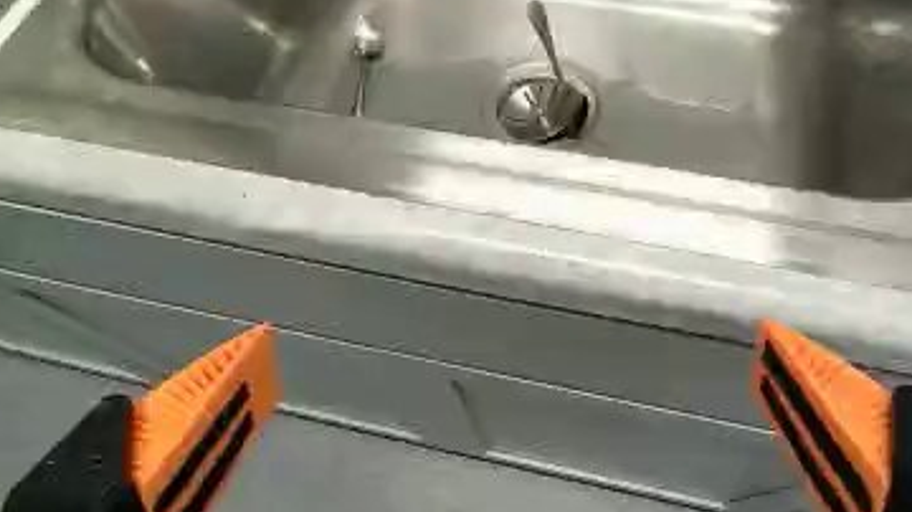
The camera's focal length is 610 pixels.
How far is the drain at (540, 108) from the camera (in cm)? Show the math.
True size ≈ 9.5 cm
Edges: (497, 108), (594, 108)
Apparent size = 594 - 497 = 97 px
Distance = focal length · true size / apparent size = 610 · 9.5 / 97 = 59.7 cm
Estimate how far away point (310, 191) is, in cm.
29.7
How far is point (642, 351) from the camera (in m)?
0.319
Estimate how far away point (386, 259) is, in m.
0.290
